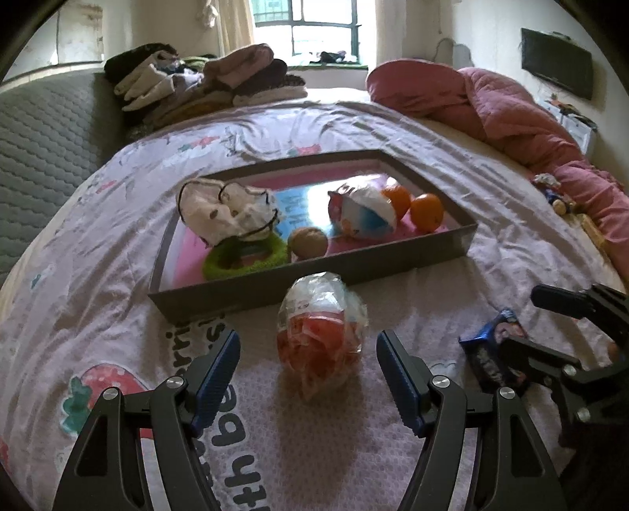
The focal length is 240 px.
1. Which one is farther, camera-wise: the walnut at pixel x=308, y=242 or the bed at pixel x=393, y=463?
The walnut.
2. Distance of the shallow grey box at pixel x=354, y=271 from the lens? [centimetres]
18.5 centimetres.
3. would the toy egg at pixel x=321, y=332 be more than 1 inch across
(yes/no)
Yes.
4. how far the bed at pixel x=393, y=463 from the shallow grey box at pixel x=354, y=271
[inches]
5.5 inches.
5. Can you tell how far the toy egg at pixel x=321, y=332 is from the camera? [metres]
0.112 metres.
